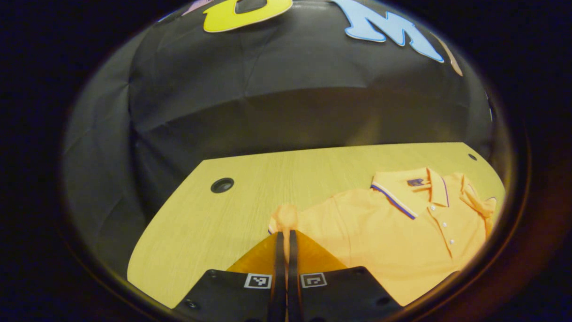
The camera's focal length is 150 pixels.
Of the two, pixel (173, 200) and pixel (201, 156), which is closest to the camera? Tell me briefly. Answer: Between pixel (173, 200) and pixel (201, 156), the one more in the foreground is pixel (173, 200).
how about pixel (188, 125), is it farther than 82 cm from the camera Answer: No
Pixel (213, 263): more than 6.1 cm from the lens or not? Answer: Yes
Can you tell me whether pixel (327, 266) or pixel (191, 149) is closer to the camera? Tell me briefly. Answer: In the comparison between pixel (327, 266) and pixel (191, 149), the closer to the camera is pixel (327, 266).
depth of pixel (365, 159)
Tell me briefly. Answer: Pixel (365, 159) sits 32.4 cm from the camera.
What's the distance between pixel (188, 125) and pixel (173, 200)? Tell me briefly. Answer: The actual distance between pixel (188, 125) and pixel (173, 200) is close to 28.7 cm.
